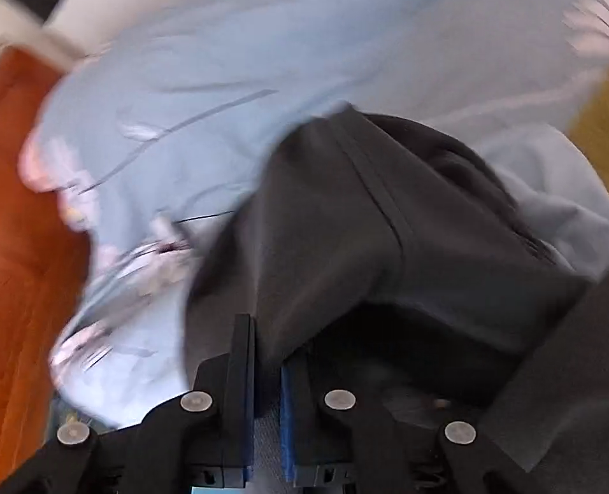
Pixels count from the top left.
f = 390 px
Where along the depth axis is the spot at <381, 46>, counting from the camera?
Roughly 52.1 centimetres.

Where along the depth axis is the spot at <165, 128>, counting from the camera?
Roughly 58.7 centimetres.

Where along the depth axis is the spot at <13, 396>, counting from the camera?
Roughly 74.6 centimetres.

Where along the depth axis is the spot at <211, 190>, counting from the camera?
Roughly 62.3 centimetres.

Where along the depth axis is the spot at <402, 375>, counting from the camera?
Roughly 13.6 centimetres.

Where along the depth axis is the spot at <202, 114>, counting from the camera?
Roughly 57.7 centimetres.

